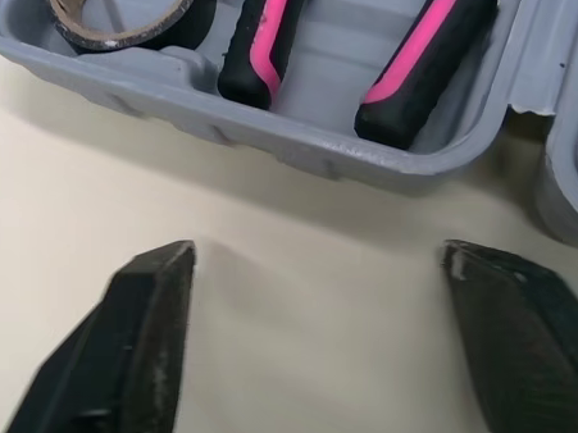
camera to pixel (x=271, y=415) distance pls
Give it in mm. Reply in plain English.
The z-distance from the camera to pixel (x=271, y=415) is 98 mm.
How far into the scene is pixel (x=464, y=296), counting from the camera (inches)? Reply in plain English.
The distance from the camera to pixel (x=464, y=296) is 3.8 in.
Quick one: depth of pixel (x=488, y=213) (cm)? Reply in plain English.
Looking through the camera, pixel (x=488, y=213) is about 10.3 cm away.
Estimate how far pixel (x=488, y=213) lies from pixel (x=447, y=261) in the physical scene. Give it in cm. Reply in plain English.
Pixel (x=447, y=261) and pixel (x=488, y=213) sit about 1.4 cm from each other.
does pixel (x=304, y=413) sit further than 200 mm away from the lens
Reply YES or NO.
NO.
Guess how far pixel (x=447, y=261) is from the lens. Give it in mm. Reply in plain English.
Along the camera's viewing axis, pixel (x=447, y=261) is 100 mm out.
